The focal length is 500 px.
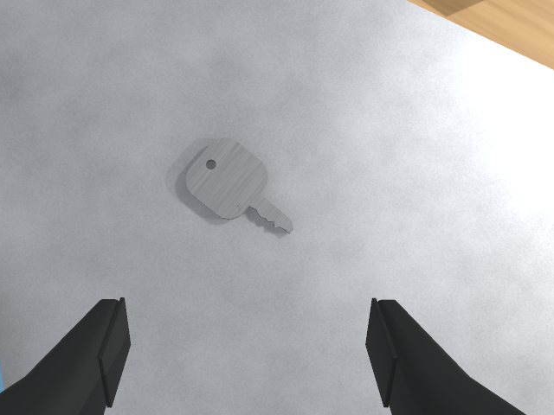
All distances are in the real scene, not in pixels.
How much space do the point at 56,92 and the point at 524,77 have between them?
0.192 metres

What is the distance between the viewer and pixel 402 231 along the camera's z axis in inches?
8.00

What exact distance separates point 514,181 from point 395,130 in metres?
0.053

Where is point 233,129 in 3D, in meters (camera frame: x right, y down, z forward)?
(-0.018, -0.032, 0.201)

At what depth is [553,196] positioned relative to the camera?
209 mm

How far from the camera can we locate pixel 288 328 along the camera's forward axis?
0.197m

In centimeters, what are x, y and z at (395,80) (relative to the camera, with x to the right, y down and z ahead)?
(4.8, -5.2, 20.8)

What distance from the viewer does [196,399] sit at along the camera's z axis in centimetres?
19.2

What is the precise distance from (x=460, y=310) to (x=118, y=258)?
137mm

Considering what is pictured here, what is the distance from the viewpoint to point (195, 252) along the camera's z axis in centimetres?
19.6

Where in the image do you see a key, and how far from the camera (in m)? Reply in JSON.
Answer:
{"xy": [233, 183], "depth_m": 0.196}

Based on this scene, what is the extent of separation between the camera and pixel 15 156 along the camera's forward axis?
0.194 meters

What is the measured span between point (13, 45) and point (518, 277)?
224 millimetres

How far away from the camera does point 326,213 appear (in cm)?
20.2

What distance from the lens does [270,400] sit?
194 millimetres
